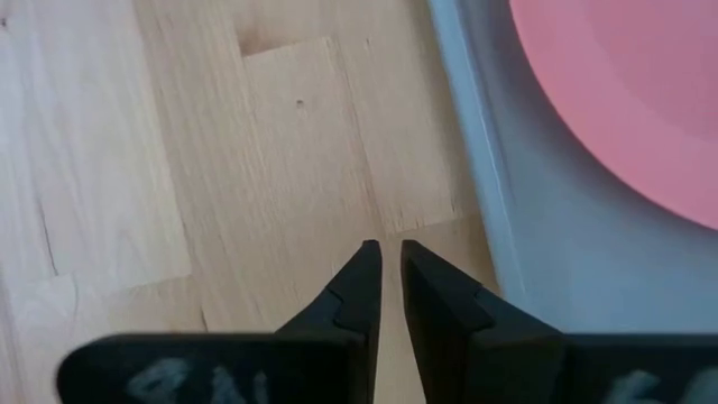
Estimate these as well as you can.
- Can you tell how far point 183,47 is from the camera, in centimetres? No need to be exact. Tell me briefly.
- Looks like 17 cm.
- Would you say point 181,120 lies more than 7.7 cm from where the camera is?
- Yes
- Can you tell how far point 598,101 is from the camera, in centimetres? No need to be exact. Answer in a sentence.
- Point 598,101 sits about 15 cm away.
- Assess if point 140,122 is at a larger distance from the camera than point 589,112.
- Yes
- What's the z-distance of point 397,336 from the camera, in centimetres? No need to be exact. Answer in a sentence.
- The depth is 16 cm.
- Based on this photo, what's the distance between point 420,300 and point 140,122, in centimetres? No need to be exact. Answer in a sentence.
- I'd say 16 cm.
